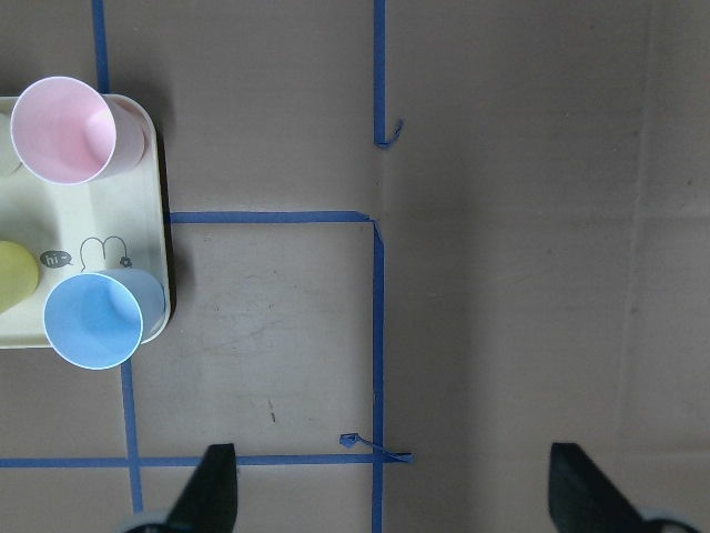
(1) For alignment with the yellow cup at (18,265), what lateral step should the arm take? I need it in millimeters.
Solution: I'd say 306 mm left.
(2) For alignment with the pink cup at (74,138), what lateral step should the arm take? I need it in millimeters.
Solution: I'd say 257 mm left.
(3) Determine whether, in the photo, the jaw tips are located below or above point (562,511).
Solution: In the photo, the jaw tips are above point (562,511).
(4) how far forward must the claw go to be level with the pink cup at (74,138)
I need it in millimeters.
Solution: 295 mm along the approach axis.
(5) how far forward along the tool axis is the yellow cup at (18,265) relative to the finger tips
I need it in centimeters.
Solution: 28.3 cm in the pointing direction.
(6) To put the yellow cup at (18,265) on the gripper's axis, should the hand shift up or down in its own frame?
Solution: It's up in the gripper's frame.
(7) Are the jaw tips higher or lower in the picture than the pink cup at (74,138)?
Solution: The jaw tips are lower in the picture.
